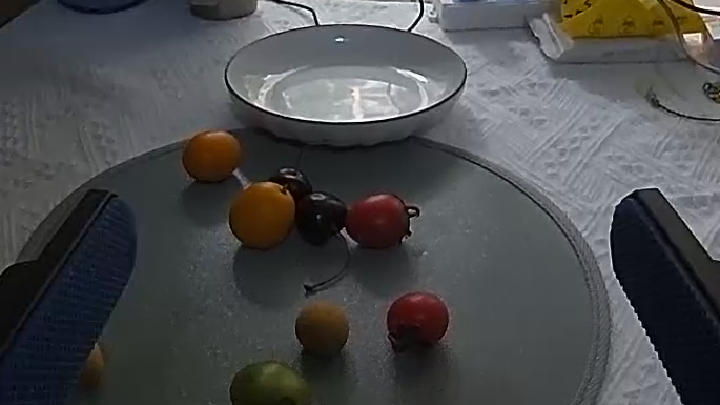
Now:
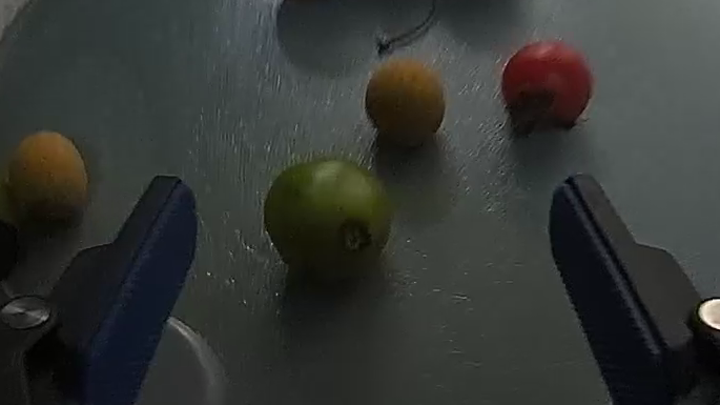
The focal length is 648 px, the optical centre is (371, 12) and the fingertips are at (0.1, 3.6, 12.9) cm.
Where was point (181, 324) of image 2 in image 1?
out of view
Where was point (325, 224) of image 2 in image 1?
[269, 399]
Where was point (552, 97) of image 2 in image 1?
[419, 328]
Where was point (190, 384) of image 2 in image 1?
out of view
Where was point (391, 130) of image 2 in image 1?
[312, 347]
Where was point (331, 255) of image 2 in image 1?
out of view
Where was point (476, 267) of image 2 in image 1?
out of view
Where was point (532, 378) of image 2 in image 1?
out of view
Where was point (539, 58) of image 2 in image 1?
[414, 303]
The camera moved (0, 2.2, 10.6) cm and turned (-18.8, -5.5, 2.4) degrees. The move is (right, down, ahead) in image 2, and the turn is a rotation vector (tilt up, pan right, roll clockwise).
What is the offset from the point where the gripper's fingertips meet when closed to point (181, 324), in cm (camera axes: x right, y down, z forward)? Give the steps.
Match in image 1: out of view, so can't triangulate
Depth by eye ≈ 14.6 cm
Right of the camera ≈ -4.8 cm
Down from the camera ≈ 7.9 cm
Offset = (right, down, depth) - fingertips = (-4.8, 7.9, 14.6) - (0.1, 3.6, 12.9) = (-4.9, 4.3, 1.7) cm
Between the fingers? no
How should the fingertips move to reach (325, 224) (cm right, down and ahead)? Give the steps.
Match in image 1: (269, 399)
Lens distortion: too large to triangulate
Depth by eye ≈ 14.7 cm
Right of the camera ≈ -1.1 cm
Down from the camera ≈ 5.0 cm
Offset = (right, down, depth) - fingertips = (-1.1, 5.0, 14.7) - (0.1, 3.6, 12.9) = (-1.2, 1.4, 1.8) cm
Between the fingers? maybe
